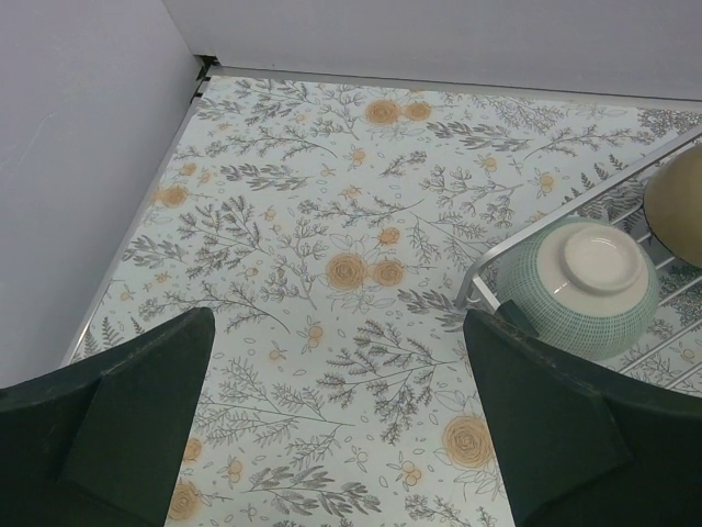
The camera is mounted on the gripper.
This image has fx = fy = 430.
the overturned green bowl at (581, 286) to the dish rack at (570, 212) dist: 6.1 centimetres
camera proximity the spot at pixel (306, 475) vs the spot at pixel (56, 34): the spot at pixel (306, 475)
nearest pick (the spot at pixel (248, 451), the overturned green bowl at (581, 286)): the overturned green bowl at (581, 286)
